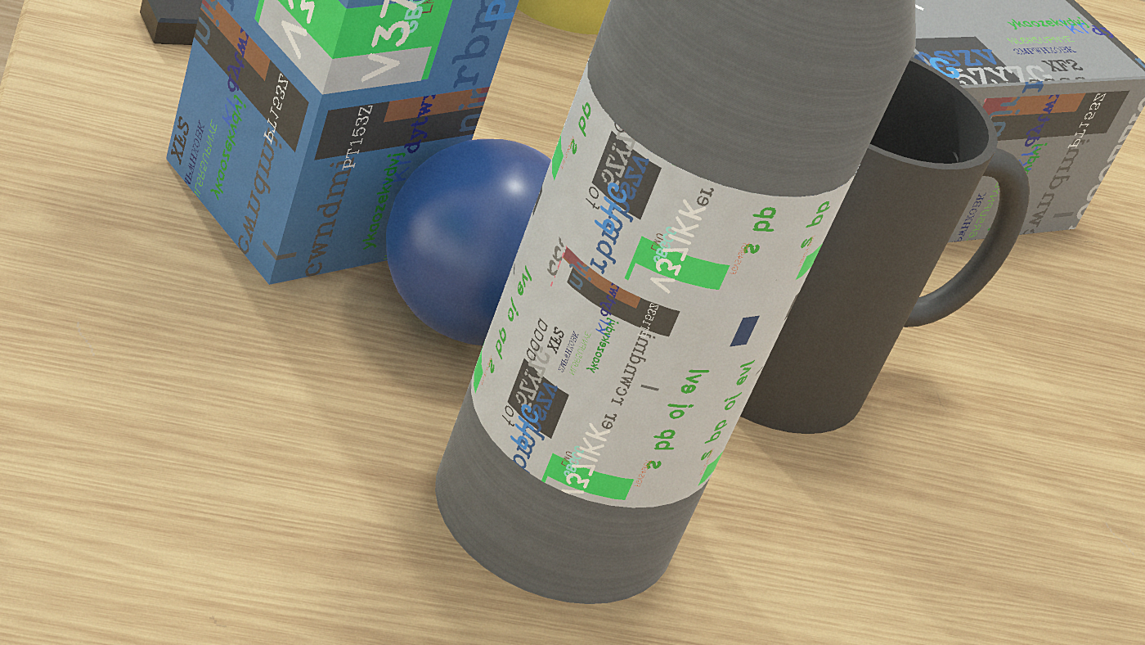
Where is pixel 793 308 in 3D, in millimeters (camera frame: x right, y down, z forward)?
(71, -5, 661)

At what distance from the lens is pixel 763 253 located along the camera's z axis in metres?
0.523

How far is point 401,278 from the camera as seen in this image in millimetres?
649

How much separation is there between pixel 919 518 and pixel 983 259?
9.7 centimetres

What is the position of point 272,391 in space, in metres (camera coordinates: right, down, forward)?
(-0.091, 0.021, 0.627)

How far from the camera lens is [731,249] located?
0.519m

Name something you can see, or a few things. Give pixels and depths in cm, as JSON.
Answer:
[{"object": "block", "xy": [171, 20], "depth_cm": 75.0}]

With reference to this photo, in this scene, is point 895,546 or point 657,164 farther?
point 895,546

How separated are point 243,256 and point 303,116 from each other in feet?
0.212

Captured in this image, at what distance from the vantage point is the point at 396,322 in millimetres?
672

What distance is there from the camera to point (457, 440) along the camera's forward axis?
1.965ft

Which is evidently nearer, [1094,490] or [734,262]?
[734,262]

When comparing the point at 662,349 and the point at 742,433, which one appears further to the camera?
the point at 742,433

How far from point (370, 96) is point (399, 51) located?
1.7 centimetres

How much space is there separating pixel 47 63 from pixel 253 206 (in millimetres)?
115

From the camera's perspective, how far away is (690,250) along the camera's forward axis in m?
0.519

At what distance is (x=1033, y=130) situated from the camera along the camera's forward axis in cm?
79.5

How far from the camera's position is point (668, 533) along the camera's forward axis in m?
0.593
